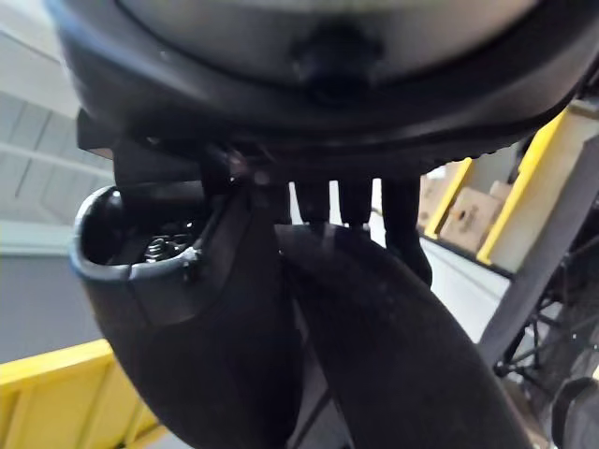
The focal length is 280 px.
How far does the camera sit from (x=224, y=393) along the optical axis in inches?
2.57

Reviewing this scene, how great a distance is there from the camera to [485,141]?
6.6 cm

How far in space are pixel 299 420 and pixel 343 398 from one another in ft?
0.067

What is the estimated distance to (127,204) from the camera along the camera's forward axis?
65 mm

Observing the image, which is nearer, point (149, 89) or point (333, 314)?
point (149, 89)

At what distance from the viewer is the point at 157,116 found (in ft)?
0.189

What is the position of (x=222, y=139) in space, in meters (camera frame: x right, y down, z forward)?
(-0.018, -0.019, 0.062)

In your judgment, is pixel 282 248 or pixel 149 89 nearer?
pixel 149 89

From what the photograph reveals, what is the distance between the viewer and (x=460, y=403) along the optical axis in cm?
6.4

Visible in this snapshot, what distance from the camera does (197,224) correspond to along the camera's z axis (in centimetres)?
6.2

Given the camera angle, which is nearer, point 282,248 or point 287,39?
point 287,39

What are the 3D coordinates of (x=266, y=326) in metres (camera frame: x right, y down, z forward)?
(-0.010, 0.025, 0.070)

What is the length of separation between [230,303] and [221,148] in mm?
35

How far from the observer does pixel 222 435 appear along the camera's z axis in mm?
69

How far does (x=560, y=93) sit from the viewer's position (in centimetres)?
6.2

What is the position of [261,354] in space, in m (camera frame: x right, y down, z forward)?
(-0.011, 0.031, 0.069)

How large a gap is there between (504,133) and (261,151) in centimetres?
5.6

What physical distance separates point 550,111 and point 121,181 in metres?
0.100

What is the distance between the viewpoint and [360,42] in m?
0.051

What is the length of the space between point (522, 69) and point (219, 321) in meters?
0.081

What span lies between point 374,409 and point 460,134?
0.064m
